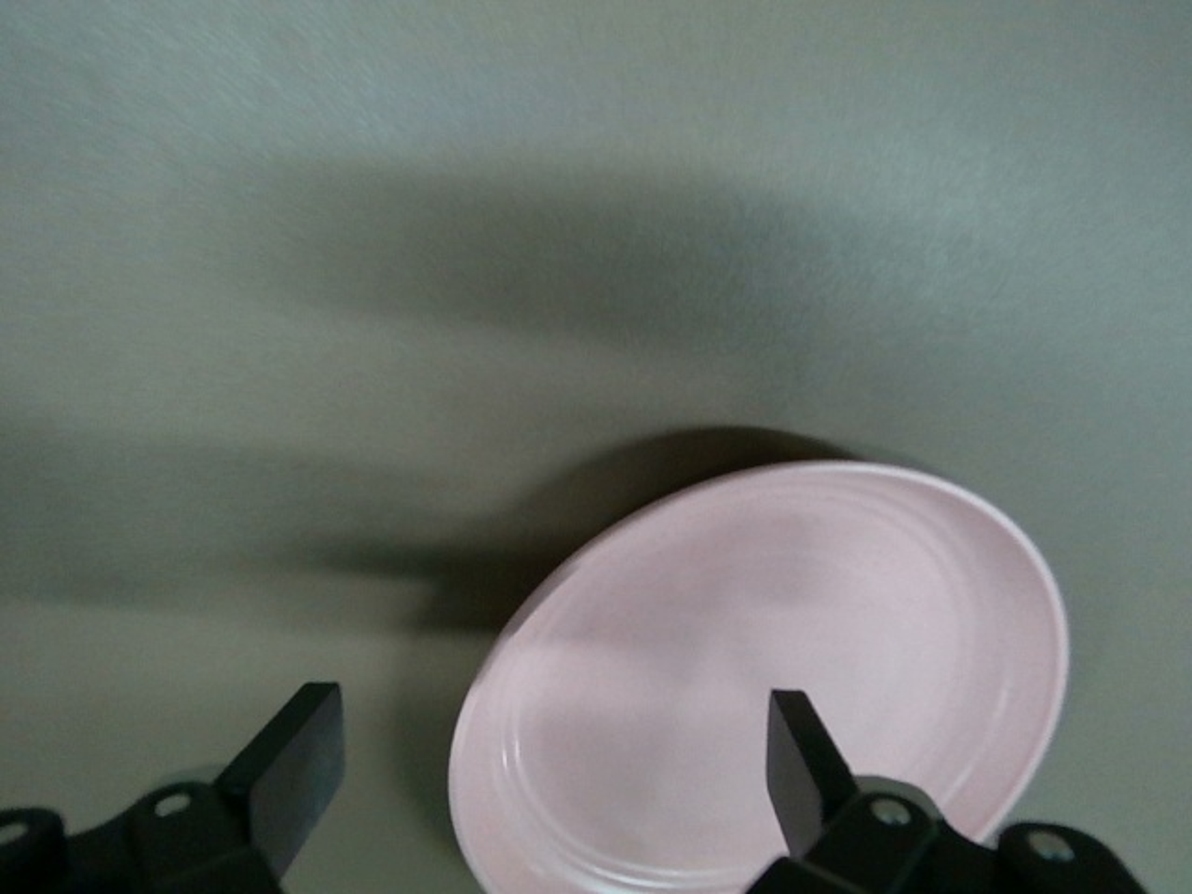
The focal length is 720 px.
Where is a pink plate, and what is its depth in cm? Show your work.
Location: (870, 587)
Edges: (454, 747), (1062, 609)
Span in the image = sqrt((1062 - 454)^2 + (747 - 609)^2) = 623 px
Physical span ≈ 19.2 cm
Distance = focal length * physical span / span in the image = 720 * 19.2 / 623 = 22.2 cm
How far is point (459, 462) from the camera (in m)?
0.193
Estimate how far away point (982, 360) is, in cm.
21.3
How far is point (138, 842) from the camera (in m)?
0.099
